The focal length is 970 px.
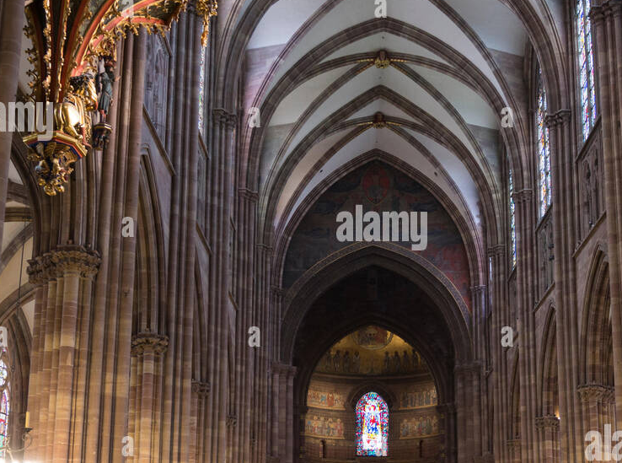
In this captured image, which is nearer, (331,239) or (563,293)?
(563,293)

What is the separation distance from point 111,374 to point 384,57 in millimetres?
26770

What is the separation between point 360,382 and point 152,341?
4186cm

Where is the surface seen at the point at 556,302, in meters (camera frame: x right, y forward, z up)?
(7.38, 28.71, -2.12)

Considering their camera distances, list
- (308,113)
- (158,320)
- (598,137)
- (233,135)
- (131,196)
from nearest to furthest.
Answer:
(131,196)
(158,320)
(598,137)
(233,135)
(308,113)

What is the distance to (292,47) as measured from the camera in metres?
36.9

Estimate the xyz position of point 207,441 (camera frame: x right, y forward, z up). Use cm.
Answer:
(-294, 2787, -600)

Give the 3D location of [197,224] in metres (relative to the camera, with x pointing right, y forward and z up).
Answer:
(-3.07, 26.74, 0.17)

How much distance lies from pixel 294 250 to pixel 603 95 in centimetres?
2880

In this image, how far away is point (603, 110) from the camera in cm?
2349

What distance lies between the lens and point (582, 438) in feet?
86.7

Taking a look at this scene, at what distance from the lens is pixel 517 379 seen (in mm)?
38552

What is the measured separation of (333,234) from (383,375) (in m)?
14.8

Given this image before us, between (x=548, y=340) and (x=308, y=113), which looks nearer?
(x=548, y=340)

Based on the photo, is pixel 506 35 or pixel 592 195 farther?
pixel 506 35

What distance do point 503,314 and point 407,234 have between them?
10.3 meters

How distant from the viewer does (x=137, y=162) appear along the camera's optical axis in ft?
58.2

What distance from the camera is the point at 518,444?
38454mm

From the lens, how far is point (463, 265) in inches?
1979

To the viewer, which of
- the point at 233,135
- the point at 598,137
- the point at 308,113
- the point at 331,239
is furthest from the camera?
the point at 331,239

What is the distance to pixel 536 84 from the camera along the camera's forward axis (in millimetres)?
35646

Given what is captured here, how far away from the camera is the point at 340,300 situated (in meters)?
56.7

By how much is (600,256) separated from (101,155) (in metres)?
14.1
